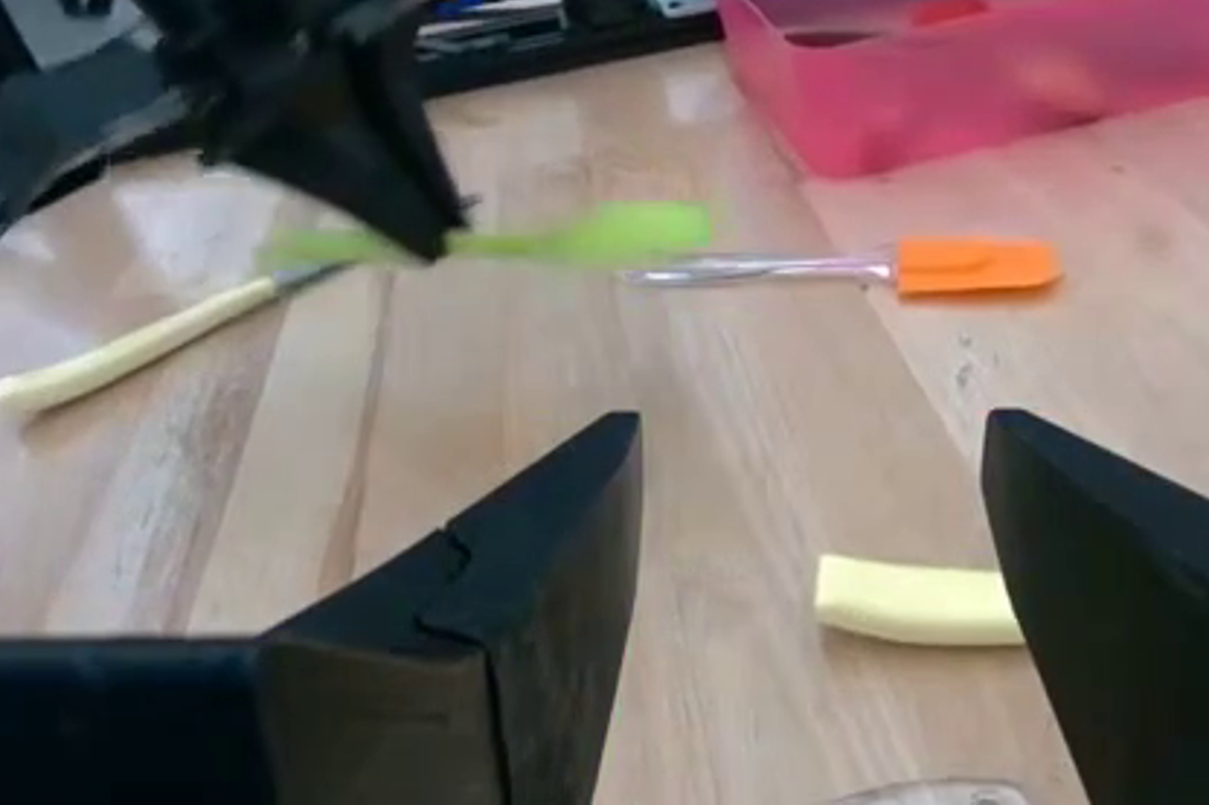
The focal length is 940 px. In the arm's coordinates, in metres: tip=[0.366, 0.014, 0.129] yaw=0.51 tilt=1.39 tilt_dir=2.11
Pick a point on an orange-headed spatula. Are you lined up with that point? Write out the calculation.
Orange-headed spatula: at (861, 268)
Going straight down, the gripper lands: below the picture
Offset right in the picture ~ 0.027 m
Offset up in the picture ~ 0.234 m
Picture right, in the arm's axes = (cos(yaw), sin(yaw)) = (cos(0.51), sin(0.51)) = (0.873, 0.488)
Picture up, in the arm's axes = (-sin(yaw), cos(yaw)) = (-0.488, 0.873)
Move = offset right * picture right + offset up * picture up = 0.027 * (0.873, 0.488) + 0.234 * (-0.488, 0.873) = (-0.091, 0.217) m
Target = tip + move = (0.366, 0.014) + (-0.091, 0.217) = (0.275, 0.231) m
Distance to move = sqrt((-0.091)**2 + 0.217**2) = 0.235 m
Lined up (within 0.02 m)? 0.235 >= 0.02, so no
